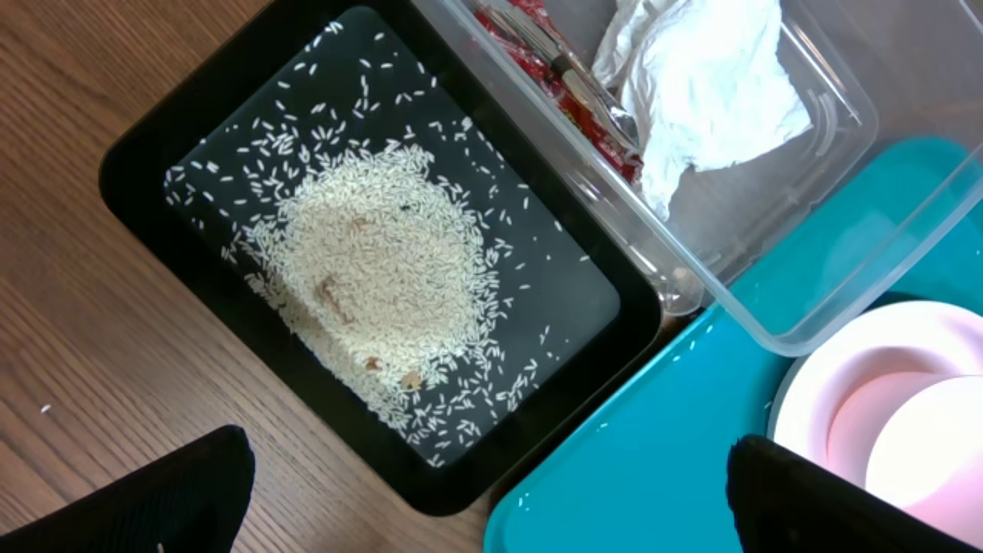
Determine, in the wrist camera frame, whether the TCP must shift up or down to point straight at the black tray near (200, 106).
up
Would the hand remain short of the black tray near (200, 106) following a 4.1 in forward move along its axis? Reply YES or NO.
YES
The red wrapper near (625, 162) sideways from the fingers: how far (inches)?
2.9 right
how much further forward from the fingertips to the red wrapper near (625, 162)
Give it in inches. Leave out the unit.
8.0
